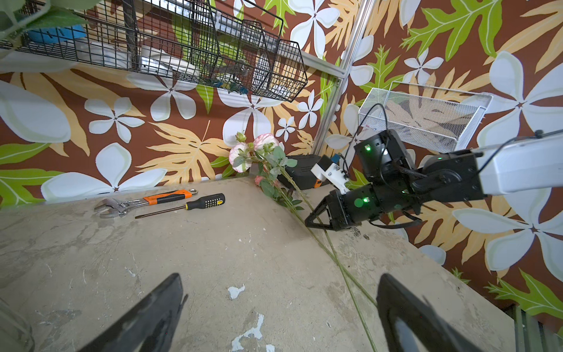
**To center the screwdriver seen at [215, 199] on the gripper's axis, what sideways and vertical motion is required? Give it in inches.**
The gripper should go 6.4 in left and 7.5 in down.

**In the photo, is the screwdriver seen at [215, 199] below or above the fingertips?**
The screwdriver seen at [215, 199] appears above the fingertips in the photo.

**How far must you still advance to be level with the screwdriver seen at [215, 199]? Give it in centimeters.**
About 35.3 cm.

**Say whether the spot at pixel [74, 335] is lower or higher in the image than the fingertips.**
The spot at pixel [74, 335] is lower in the image.

